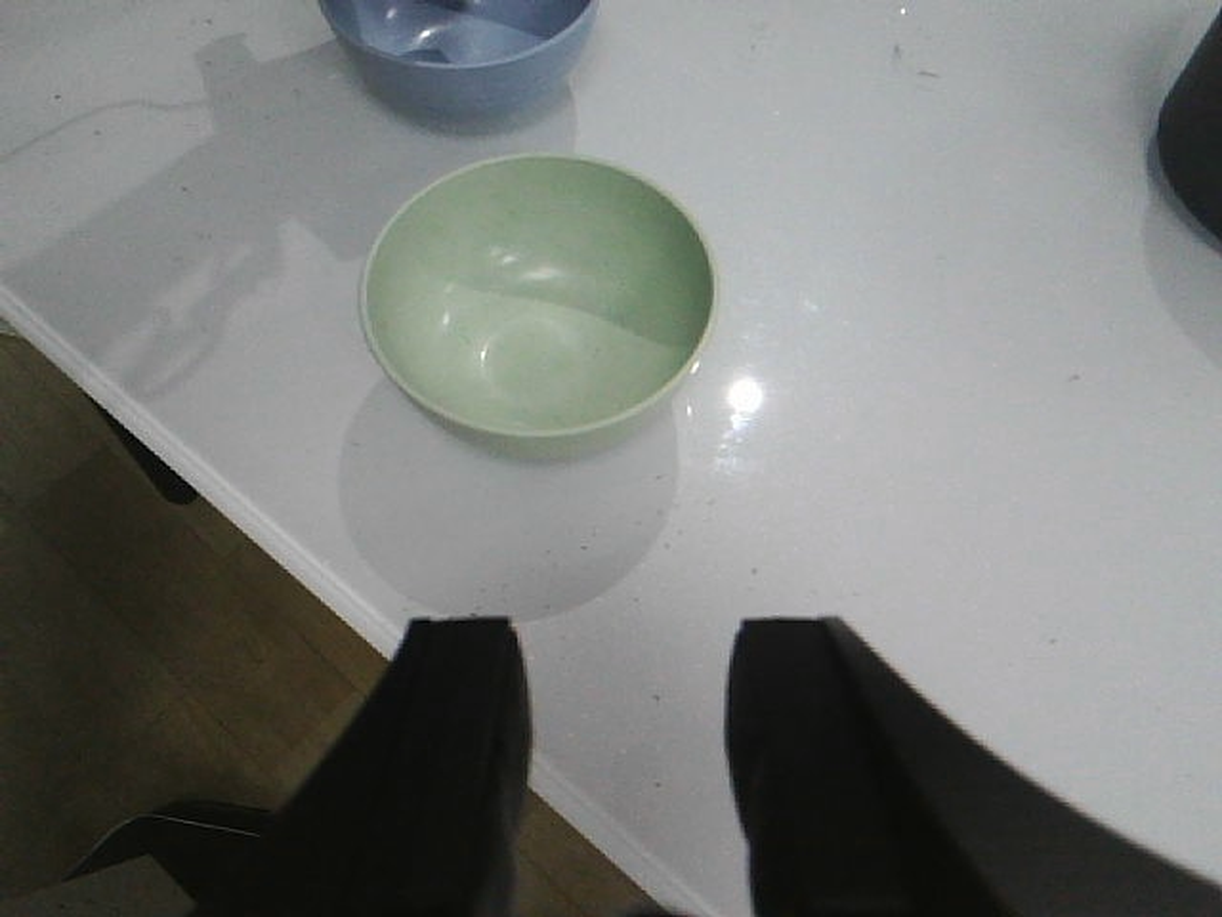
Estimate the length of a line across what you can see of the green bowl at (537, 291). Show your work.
Real size ≈ 12.9 cm
Edges: (361, 297), (713, 297)
Size in pixels = 713 − 361 = 352 px
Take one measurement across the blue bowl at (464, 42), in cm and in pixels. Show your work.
Real size ≈ 10.2 cm
Edges: (352, 58), (575, 58)
Size in pixels = 575 − 352 = 223 px
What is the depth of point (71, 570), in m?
1.163
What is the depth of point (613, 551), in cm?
36.4
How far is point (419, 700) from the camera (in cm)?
9.4
